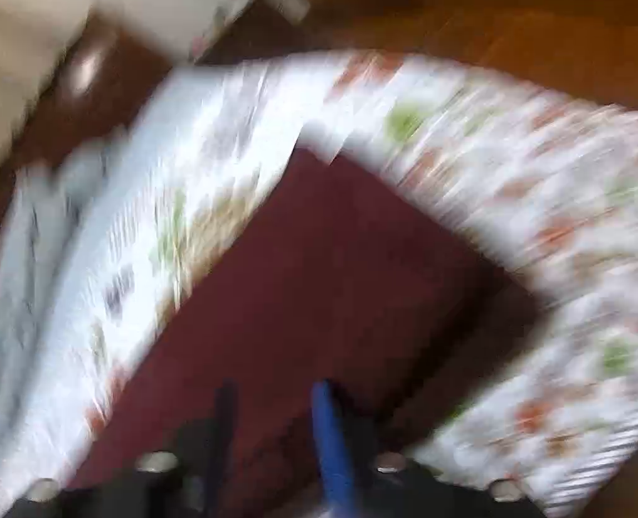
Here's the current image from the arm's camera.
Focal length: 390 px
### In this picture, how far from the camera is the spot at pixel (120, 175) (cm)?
Looks like 123.7cm.

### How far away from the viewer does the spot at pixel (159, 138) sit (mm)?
Estimated at 999mm.

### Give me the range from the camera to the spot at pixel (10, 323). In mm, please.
Looks like 1088mm.

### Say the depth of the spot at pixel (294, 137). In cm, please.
It's roughly 29.4cm from the lens.

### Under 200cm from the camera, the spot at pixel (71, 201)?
Yes

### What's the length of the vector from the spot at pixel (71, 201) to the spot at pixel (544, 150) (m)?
The distance is about 1.720m.

